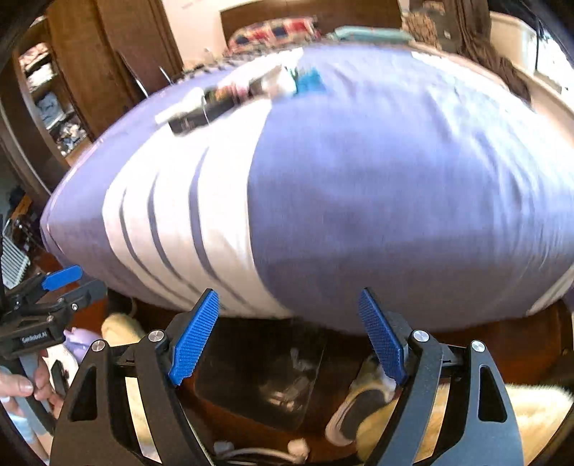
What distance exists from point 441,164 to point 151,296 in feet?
1.369

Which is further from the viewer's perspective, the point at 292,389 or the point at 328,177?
the point at 292,389

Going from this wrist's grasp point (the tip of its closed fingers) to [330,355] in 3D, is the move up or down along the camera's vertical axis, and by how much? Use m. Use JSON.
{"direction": "down", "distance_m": 0.255}

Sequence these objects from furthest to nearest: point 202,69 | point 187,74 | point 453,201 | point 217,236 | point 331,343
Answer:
point 187,74
point 202,69
point 331,343
point 217,236
point 453,201

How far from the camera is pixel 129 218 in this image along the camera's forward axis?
0.186 meters

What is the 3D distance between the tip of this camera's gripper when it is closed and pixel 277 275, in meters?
0.038

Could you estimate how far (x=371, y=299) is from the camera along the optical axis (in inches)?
3.92

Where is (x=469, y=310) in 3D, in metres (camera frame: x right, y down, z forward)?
(0.179, 0.073, 0.152)

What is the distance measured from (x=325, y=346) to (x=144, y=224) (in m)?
0.480

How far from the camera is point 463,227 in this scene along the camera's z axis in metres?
0.118

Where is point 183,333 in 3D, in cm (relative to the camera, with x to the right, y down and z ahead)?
(-4.0, 3.7, 7.2)

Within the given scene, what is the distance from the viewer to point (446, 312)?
0.522ft

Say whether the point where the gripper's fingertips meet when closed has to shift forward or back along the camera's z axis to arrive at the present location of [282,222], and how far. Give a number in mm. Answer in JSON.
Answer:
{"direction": "forward", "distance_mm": 20}

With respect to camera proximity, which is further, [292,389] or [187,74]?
[187,74]

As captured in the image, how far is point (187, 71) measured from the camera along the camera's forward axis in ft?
4.735

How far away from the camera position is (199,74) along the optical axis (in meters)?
0.833

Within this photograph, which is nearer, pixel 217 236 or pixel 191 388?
pixel 217 236

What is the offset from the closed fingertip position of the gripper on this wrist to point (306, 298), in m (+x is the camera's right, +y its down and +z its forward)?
(0.015, 0.016, 0.051)

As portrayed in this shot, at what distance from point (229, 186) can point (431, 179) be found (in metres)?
0.145

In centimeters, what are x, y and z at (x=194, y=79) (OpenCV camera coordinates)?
(-41.1, -70.3, 74.0)

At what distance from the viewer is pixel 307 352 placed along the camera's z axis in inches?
19.27

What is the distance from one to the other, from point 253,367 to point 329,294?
448mm

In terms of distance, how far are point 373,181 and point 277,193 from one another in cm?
6.5

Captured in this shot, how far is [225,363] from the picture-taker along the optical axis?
505mm

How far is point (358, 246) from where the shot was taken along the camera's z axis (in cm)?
14.0

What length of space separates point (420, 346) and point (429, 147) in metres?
0.140

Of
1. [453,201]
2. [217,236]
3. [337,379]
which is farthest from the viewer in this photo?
[337,379]
